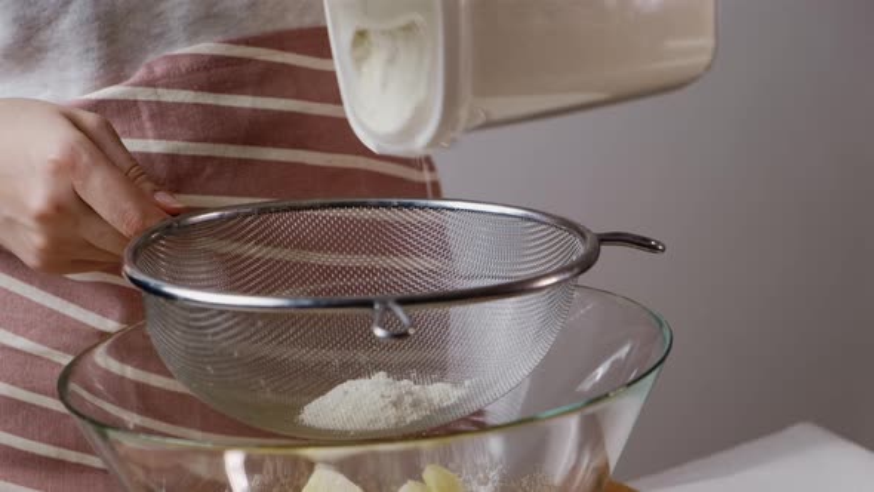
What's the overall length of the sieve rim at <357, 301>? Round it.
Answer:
20 cm.
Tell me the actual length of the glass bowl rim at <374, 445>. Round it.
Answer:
23 cm.
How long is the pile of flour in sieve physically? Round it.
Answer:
7 cm.
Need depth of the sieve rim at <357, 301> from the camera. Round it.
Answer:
75 cm.
